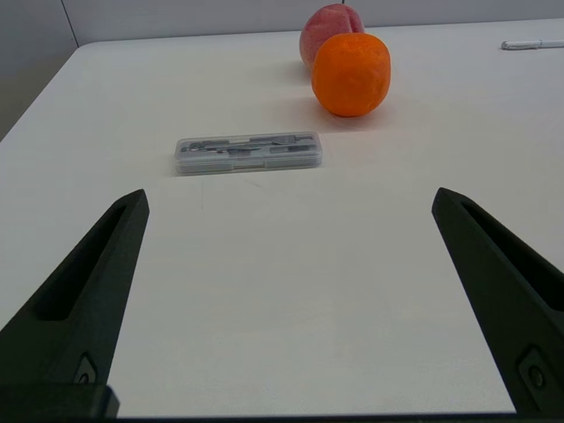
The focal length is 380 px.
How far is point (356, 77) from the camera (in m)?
0.34
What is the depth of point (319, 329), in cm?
21.7
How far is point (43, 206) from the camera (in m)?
0.30
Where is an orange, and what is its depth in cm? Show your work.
Location: (352, 75)
Endpoints: (351, 33), (351, 116)
Span in the image = 116 - 33 = 83 px
True span ≈ 7.5 cm
Distance = focal length * true span / span in the image = 380 * 7.5 / 83 = 34.3 cm
